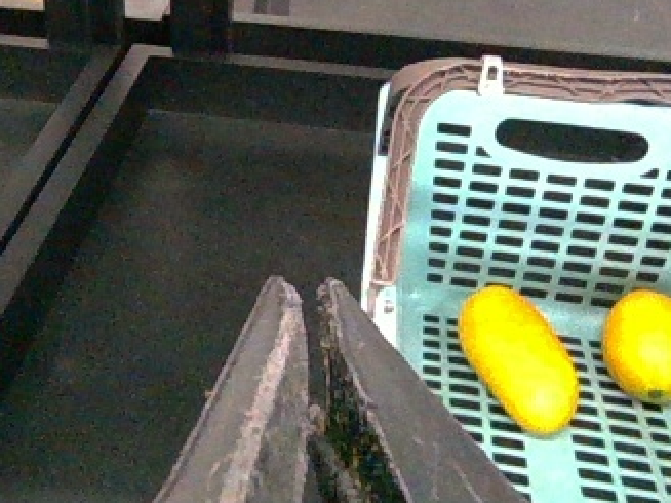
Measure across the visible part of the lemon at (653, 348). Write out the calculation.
True size: about 7.8 cm
Opposite edges: (653, 292), (653, 403)
Size in pixels = 403 - 292 = 111 px
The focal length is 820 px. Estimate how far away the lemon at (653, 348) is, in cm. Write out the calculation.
Depth = focal length * true size / size in pixels = 820 * 7.8 / 111 = 57.6 cm
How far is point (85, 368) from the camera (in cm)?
60.9
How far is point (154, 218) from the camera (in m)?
0.77
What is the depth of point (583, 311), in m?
0.65
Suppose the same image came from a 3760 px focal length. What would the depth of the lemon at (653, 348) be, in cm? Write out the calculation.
Depth = focal length * true size / size in pixels = 3760 * 7.8 / 111 = 264.2 cm
